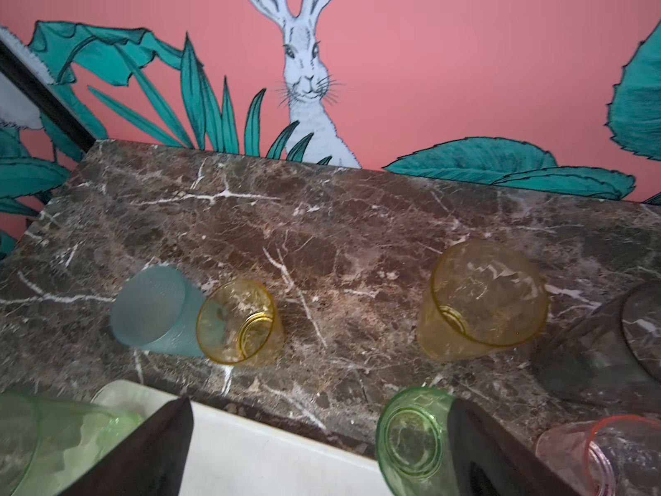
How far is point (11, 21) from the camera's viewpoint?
1.380ft

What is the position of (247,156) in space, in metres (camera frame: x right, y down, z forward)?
(-0.158, -0.158, 0.519)

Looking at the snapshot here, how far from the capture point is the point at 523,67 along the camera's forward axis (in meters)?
0.33

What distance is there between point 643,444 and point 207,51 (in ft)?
2.00

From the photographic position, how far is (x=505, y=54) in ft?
1.05

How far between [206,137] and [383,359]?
48.1 centimetres

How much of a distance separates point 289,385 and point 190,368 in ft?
0.44

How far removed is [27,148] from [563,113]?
0.89 m

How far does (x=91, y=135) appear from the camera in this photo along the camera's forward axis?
0.60 meters

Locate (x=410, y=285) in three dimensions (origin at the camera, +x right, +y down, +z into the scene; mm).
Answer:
(105, 48, 377)

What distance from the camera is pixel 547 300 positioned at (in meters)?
0.22

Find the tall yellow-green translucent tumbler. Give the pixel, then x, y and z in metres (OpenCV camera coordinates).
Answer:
(9, 442), at (-0.249, 0.140, 0.199)

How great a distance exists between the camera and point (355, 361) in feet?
1.11

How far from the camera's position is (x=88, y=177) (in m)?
0.53

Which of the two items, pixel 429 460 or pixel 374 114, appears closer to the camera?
pixel 429 460

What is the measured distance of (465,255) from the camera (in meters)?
0.25

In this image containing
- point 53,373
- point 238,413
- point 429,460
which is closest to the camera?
point 429,460

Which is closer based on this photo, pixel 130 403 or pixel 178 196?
pixel 130 403
